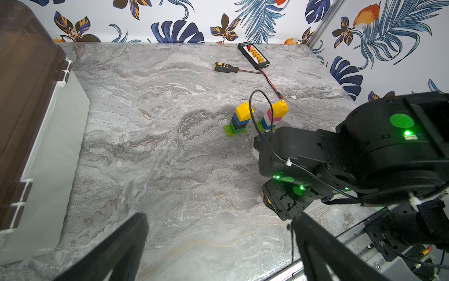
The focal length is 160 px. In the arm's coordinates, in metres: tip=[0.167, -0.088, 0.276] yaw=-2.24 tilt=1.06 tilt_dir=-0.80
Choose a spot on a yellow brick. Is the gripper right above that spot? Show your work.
Yellow brick: pixel (242, 111)
Going straight down, the gripper lands at: (191, 235)
Error right in the picture ≈ 0.096 m
Error up in the picture ≈ 0.247 m
Picture right, in the arm's axes = (cos(yaw), sin(yaw)) = (cos(-2.24), sin(-2.24)) = (-0.620, -0.784)
Picture up, in the arm's axes = (-sin(yaw), cos(yaw)) = (0.784, -0.620)
Move = error right × picture right + error up × picture up = 0.096 × (-0.620, -0.784) + 0.247 × (0.784, -0.620) = (0.134, -0.228) m
Goal = tip + move = (0.167, -0.088) + (0.134, -0.228) = (0.301, -0.316) m
Distance to move = √(0.134² + (-0.228)²) = 0.264 m
Lined up (within 0.02 m)? 0.264 ≥ 0.02, so no
